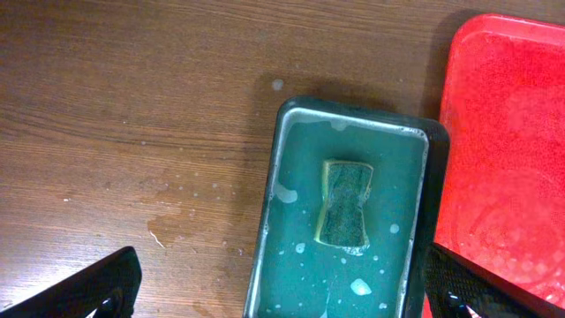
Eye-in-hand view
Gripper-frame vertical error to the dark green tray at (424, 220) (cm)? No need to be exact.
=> down by 13
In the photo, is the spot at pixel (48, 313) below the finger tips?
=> yes
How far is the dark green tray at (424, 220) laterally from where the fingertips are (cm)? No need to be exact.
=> right by 16
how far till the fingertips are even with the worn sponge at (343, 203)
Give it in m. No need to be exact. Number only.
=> 0.20
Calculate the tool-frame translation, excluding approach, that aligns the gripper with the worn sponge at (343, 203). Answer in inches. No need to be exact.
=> right by 3, then down by 5
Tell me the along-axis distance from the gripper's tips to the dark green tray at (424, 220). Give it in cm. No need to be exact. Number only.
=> 19
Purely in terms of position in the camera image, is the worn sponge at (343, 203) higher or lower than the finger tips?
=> higher
